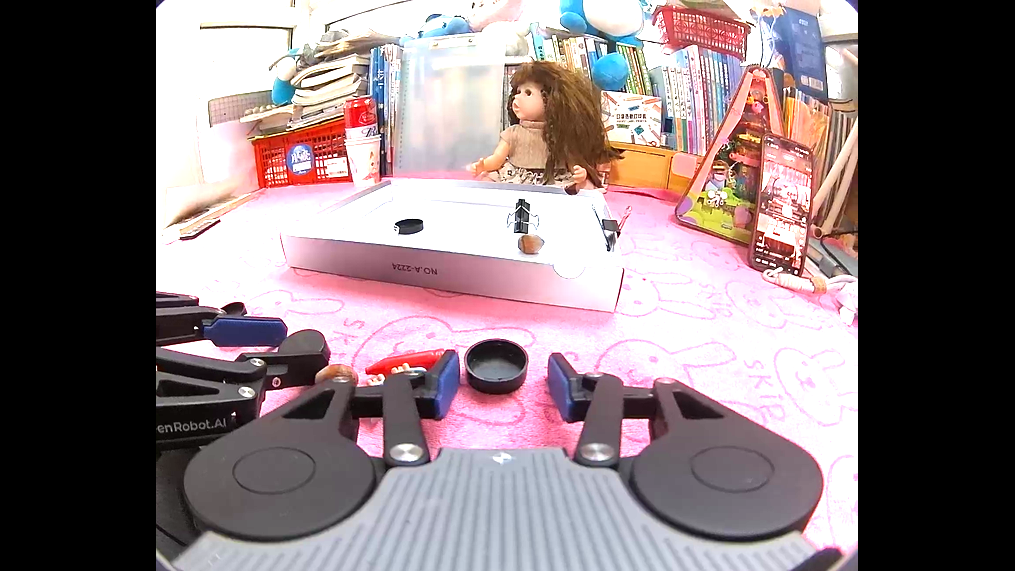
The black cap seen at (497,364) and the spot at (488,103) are 557 millimetres apart.
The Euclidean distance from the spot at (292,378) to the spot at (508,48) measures 649 millimetres.
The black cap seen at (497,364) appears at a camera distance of 159 millimetres.
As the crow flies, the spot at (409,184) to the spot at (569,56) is 423 millimetres.
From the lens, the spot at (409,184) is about 453 millimetres away.
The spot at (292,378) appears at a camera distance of 136 millimetres.
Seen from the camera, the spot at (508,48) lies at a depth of 528 millimetres.
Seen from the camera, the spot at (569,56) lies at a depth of 544 millimetres.
